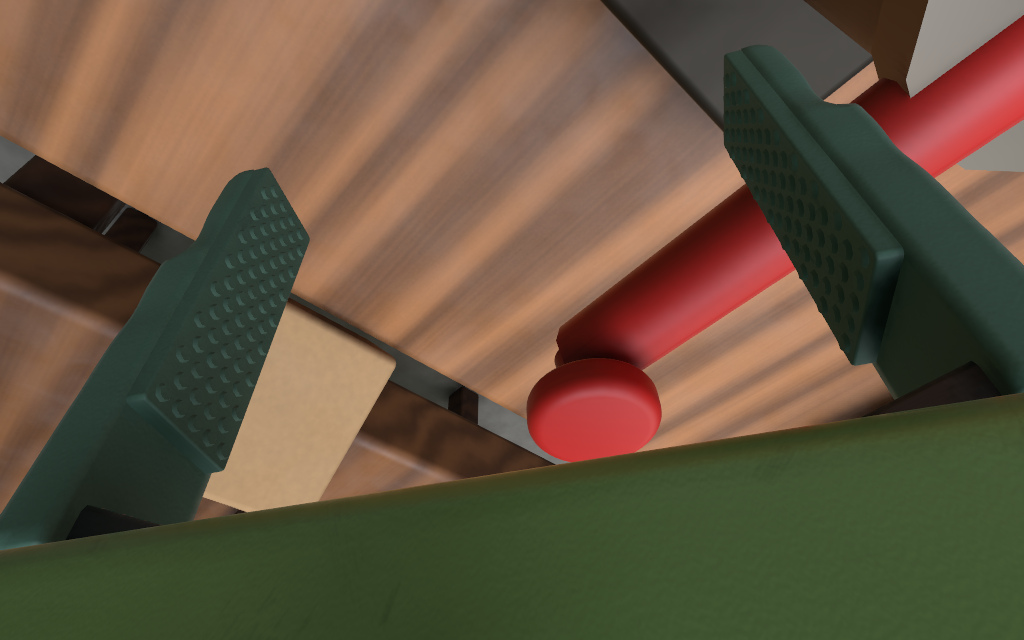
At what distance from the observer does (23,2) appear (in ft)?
0.861

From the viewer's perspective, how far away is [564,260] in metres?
0.366

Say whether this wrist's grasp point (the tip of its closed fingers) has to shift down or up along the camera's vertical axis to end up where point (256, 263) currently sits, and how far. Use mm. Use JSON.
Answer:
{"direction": "down", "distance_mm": 26}

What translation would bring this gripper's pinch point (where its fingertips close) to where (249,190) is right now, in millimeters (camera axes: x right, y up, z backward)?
(-55, -10, 7)

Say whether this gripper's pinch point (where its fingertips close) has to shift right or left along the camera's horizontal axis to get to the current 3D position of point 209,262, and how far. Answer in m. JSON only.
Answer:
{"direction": "left", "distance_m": 0.054}

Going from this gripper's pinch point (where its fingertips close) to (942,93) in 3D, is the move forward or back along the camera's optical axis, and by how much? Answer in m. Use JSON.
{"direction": "back", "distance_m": 0.025}

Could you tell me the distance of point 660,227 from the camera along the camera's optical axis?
0.351 m

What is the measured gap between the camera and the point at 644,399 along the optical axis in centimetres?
15.1

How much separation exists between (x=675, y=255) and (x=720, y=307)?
0.017 m

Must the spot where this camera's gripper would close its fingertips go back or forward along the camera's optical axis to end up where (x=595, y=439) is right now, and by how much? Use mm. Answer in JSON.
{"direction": "forward", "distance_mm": 20}

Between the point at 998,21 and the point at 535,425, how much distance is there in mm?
126

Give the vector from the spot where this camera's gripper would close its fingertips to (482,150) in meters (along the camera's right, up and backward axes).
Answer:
(-0.012, 0.051, -0.174)

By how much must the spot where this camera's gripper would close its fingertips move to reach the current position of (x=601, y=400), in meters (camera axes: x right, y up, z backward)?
(0.026, -0.059, -0.009)

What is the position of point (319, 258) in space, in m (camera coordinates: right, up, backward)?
(-0.116, 0.037, -0.361)

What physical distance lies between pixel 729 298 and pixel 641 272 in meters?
0.023

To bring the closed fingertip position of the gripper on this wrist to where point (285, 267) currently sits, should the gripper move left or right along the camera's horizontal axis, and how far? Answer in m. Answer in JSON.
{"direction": "left", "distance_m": 0.049}

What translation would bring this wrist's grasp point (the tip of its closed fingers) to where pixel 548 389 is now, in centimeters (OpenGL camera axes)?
(1.3, -5.6, -1.1)

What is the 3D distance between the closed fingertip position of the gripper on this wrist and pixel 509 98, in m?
0.171

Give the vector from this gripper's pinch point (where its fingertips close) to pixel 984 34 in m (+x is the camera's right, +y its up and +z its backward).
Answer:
(0.092, 0.015, 0.030)

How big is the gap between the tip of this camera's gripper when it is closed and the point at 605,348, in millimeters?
58
